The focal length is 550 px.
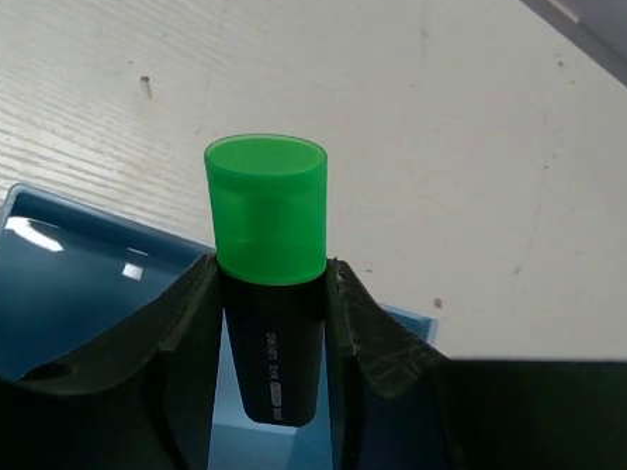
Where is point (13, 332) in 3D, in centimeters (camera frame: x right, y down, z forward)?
(-11.6, 3.8, 20.9)

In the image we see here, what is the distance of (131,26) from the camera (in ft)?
0.774

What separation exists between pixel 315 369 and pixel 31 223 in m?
0.133

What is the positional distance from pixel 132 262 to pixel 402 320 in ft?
0.384

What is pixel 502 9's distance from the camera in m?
0.366

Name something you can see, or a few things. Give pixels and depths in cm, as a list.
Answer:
- green-capped black highlighter (266, 211): 11.6 cm
- teal plastic bin (66, 289): 21.9 cm

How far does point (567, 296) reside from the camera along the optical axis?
0.400m

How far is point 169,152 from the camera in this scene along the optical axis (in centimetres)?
24.5

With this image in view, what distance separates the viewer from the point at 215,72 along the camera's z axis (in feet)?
0.844

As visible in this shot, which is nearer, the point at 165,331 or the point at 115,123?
the point at 165,331

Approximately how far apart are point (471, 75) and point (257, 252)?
0.901 feet

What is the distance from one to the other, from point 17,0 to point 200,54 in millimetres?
78

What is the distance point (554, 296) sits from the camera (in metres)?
0.392

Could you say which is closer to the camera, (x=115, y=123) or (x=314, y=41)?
(x=115, y=123)

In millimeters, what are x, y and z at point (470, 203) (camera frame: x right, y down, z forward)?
(98, -20, 348)

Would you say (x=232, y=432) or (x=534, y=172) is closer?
(x=232, y=432)

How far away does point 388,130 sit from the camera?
313 mm

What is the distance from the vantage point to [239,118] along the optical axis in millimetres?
264
